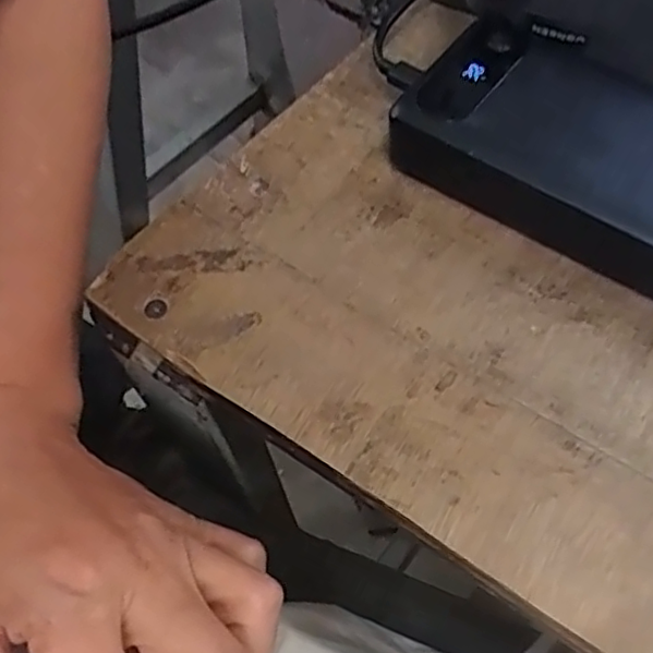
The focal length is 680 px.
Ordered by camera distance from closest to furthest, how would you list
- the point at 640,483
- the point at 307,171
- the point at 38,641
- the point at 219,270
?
the point at 38,641, the point at 640,483, the point at 219,270, the point at 307,171

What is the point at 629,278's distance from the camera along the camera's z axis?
0.232 m

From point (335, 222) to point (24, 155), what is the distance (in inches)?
4.27

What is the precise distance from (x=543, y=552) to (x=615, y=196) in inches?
4.86

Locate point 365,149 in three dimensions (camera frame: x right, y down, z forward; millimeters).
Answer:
(17, -69, 285)

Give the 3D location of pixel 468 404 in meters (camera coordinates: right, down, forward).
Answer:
(0.046, 0.026, 0.216)

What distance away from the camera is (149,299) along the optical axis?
9.92 inches

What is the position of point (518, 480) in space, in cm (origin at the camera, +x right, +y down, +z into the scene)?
(5.9, 4.7, 20.0)

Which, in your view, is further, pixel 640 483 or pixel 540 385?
pixel 540 385

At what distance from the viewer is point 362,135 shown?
0.946 ft

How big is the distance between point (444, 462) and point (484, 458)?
0.013 metres

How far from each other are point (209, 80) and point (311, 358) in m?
1.487

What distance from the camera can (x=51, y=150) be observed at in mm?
272

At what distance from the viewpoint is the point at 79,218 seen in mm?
276

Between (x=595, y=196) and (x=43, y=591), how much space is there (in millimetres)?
204

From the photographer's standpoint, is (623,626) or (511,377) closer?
(623,626)

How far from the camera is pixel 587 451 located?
203 millimetres

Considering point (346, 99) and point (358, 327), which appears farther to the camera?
point (346, 99)

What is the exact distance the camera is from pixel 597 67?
0.269 metres

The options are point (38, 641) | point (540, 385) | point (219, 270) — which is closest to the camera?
point (38, 641)

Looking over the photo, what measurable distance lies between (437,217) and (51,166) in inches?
5.52

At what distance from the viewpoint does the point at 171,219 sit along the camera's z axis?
270 mm

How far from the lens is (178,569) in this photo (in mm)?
194
